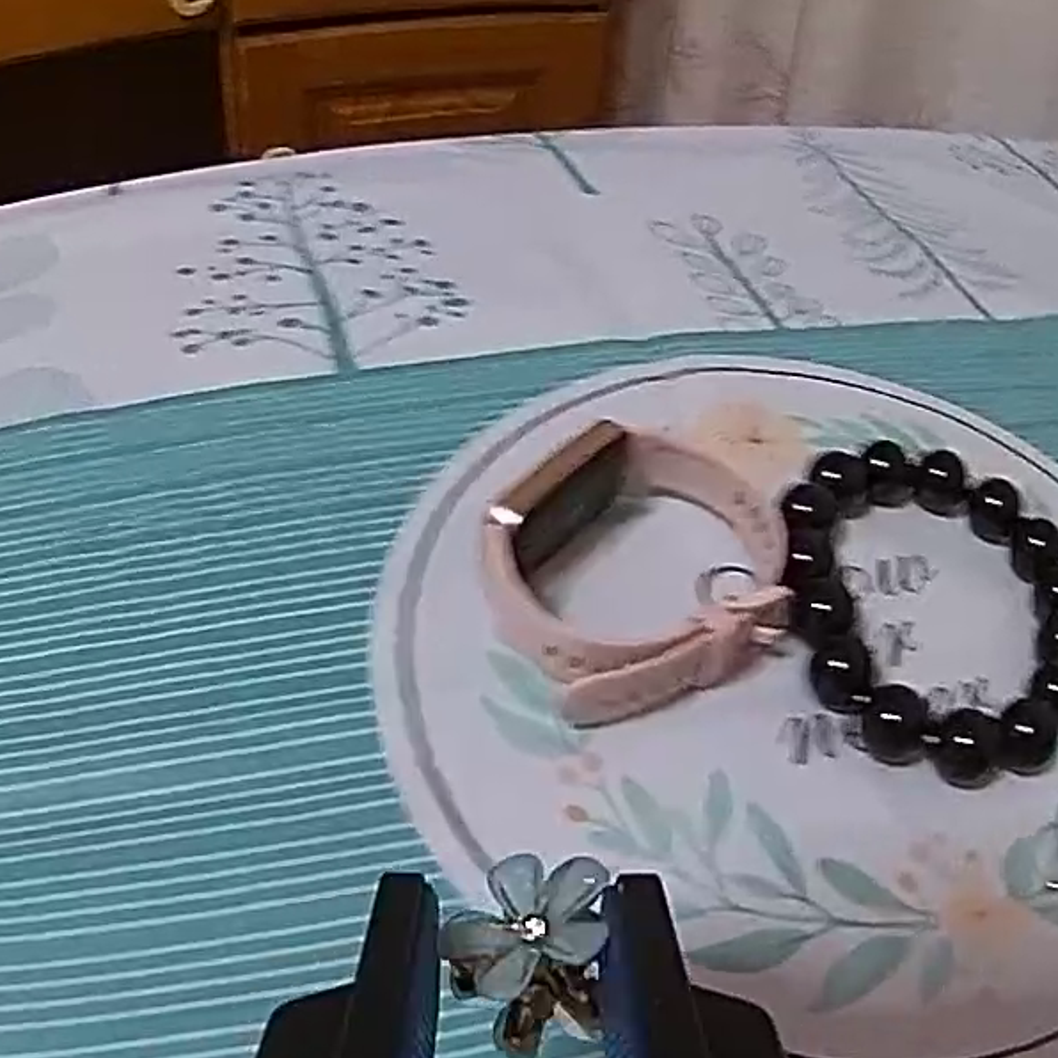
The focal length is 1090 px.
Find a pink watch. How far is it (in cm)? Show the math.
Position in the image: (570, 494)
Edges: (550, 454), (721, 682)
Size in pixels = √((721 − 550)² + (682 − 454)²) = 285 px
Real size ≈ 5.9 cm
Depth = focal length × real size ÷ size in pixels = 1090 × 5.9 ÷ 285 = 22.6 cm
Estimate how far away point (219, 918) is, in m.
0.18
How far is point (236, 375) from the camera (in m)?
0.28
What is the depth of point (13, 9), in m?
0.69
